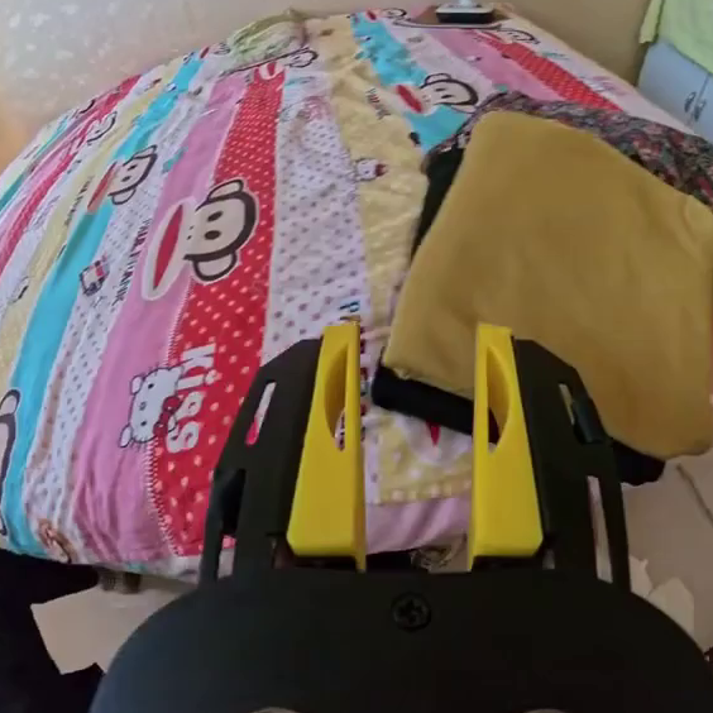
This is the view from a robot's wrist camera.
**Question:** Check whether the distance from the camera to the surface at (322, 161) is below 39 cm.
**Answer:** No.

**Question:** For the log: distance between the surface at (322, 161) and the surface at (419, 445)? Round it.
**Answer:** 46 cm.

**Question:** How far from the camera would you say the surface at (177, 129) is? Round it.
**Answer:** 72 cm.

